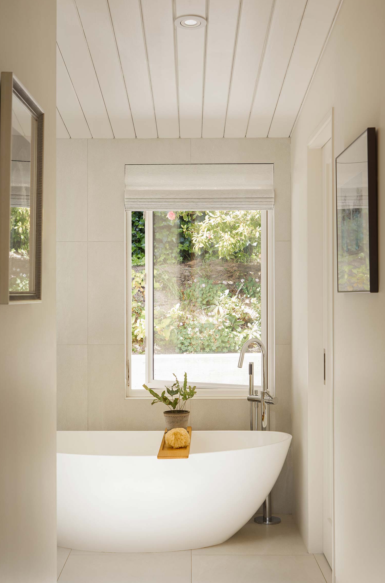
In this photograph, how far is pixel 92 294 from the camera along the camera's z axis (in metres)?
3.45

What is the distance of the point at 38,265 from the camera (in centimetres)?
144

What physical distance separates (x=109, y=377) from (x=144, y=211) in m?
1.19

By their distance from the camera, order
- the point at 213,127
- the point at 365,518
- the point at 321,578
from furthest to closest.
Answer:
the point at 213,127, the point at 321,578, the point at 365,518

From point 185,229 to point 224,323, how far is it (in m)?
0.72

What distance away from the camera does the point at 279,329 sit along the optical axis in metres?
3.43

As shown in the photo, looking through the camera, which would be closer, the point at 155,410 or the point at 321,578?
the point at 321,578

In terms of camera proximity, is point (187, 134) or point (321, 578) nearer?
point (321, 578)

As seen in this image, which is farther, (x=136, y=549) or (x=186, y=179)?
(x=186, y=179)

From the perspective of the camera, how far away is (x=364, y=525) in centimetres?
175

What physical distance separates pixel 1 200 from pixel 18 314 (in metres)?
0.32

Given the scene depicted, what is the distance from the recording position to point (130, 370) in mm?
3540

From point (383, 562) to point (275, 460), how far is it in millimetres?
1325

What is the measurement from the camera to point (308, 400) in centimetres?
288

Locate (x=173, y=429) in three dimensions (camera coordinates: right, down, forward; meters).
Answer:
(-0.11, 0.82, 3.00)

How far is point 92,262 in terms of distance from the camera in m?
3.46

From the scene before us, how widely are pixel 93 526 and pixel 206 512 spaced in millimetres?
629

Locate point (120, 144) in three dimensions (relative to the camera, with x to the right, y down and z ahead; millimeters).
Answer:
(-490, -1008, 3452)

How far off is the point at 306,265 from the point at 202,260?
2.89 feet

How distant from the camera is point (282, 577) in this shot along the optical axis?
256cm

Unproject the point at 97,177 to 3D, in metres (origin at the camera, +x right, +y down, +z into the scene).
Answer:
(-0.65, -0.78, 3.46)

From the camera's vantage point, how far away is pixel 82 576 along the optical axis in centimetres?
259

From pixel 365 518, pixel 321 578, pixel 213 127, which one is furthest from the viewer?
pixel 213 127
